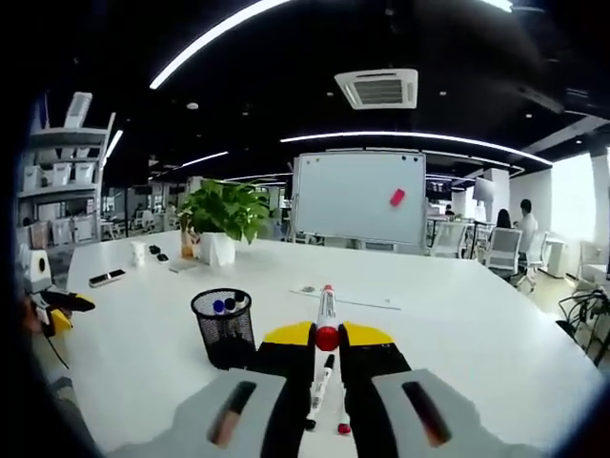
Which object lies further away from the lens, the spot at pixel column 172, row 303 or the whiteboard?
the whiteboard
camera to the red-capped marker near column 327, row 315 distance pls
approximately 122 millimeters
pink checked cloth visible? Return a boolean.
false
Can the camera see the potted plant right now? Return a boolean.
true
